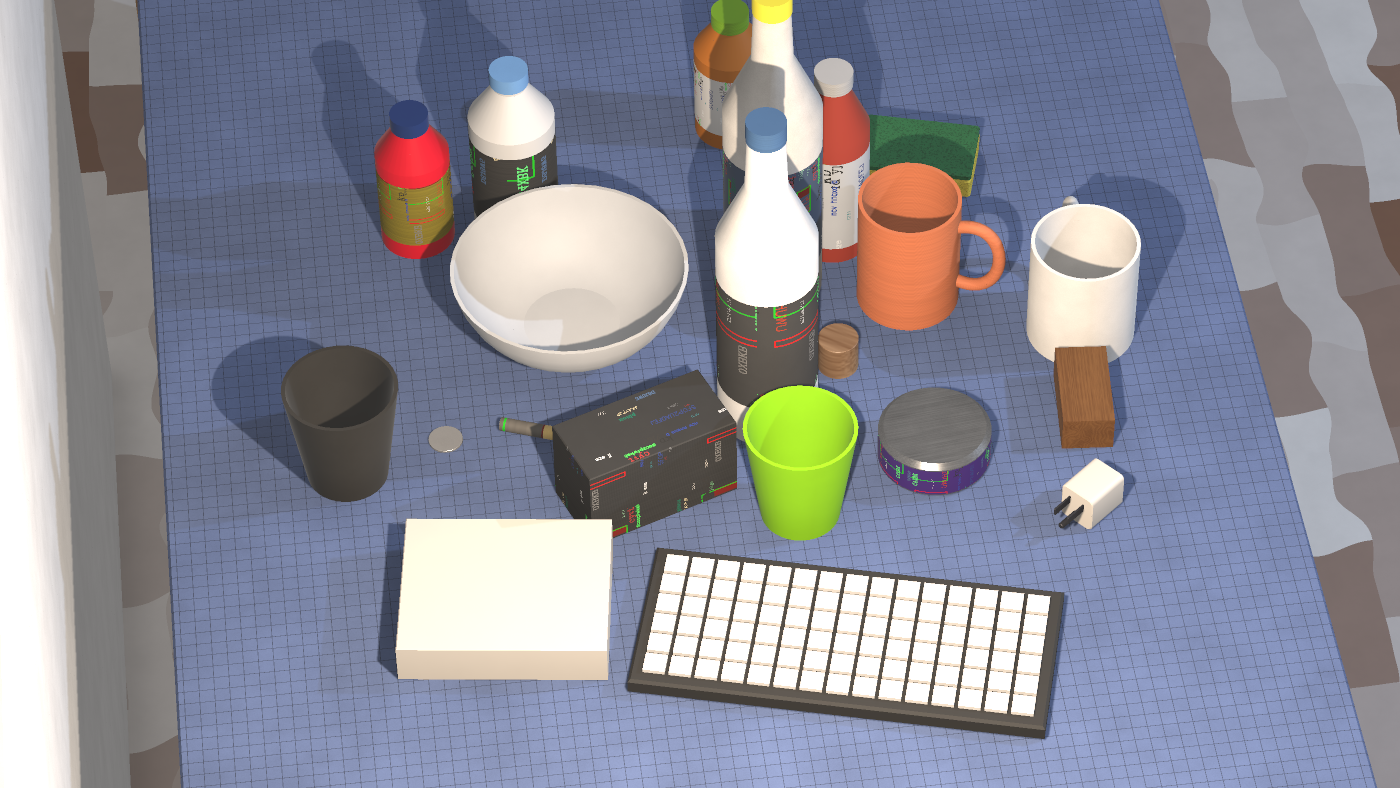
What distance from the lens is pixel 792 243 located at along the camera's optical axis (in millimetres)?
3394

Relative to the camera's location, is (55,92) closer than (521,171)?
No

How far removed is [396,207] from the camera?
363.6 cm

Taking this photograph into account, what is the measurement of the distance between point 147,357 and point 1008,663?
53.51 inches

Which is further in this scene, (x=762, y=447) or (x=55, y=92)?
(x=55, y=92)

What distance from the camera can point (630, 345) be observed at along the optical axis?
352.8 centimetres

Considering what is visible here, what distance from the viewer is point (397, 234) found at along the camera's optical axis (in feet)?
12.002

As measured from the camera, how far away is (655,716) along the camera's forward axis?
3355 millimetres

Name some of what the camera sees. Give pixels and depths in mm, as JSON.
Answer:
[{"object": "battery", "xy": [525, 428], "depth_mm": 3536}, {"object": "mug", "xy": [1083, 280], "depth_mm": 3515}]

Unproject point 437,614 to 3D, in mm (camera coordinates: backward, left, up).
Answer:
(-3379, 189, -159)

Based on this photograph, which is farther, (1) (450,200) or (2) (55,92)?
(2) (55,92)

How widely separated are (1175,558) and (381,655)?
1.928 ft

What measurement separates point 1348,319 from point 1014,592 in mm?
1163

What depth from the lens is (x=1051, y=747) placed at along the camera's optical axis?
333.1 cm

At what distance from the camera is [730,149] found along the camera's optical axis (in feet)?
11.546

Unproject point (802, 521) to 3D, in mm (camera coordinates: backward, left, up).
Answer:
(-3447, -75, -94)

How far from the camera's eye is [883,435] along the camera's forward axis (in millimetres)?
3492

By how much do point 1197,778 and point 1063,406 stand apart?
34.2 cm
